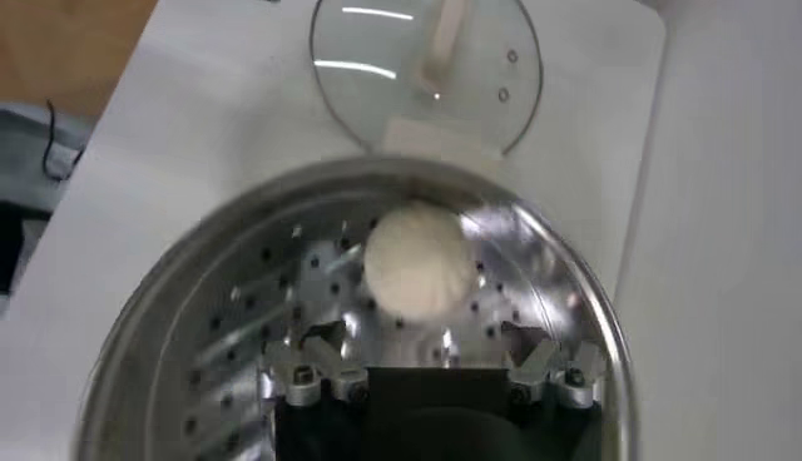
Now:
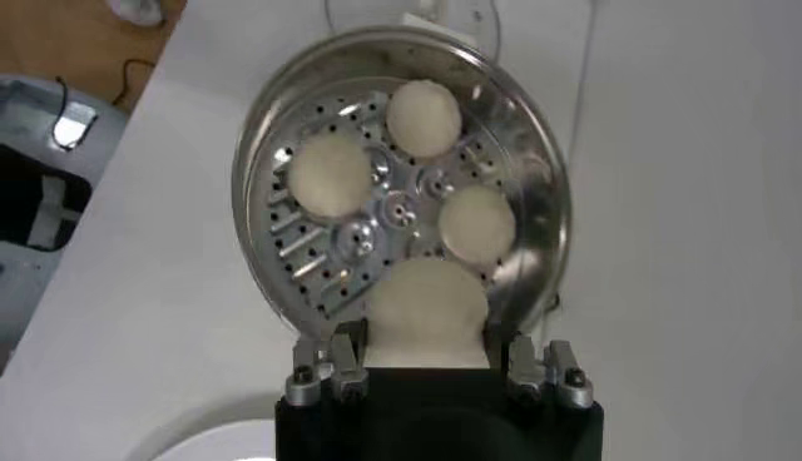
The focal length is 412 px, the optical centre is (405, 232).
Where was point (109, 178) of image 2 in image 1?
[28, 297]
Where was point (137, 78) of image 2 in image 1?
hidden
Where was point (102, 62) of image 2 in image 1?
[107, 74]
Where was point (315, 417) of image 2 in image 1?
on the gripper
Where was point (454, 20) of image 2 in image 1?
[485, 60]
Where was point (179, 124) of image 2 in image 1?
[121, 221]
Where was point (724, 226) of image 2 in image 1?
out of view
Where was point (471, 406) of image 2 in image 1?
on the gripper
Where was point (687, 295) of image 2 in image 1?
out of view
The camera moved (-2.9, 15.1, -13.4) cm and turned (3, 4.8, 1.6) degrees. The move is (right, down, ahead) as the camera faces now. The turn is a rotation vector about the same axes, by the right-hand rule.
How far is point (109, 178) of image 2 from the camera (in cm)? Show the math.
Same point in image 1: (28, 297)
Lens distortion: small
Corrected for the turn = (28, 297) rotated by (-3, -4.8, -1.6) degrees = (-43, 338)
Disparity in y = 338 - 178 = 160 px
Pixels from centre = 338 - 232 = 106 px
Depth = (focal length · move down - pixels from centre · move ahead) / disparity = (412 · 15.1 - 106 · (-13.4)) / 160 = (6221.2 - (-1420.4)) / 160 = 7641.6 / 160 = 47.8 cm
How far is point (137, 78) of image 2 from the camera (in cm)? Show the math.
Same point in image 1: hidden, so can't triangulate
Estimated depth ≈ 121.8 cm
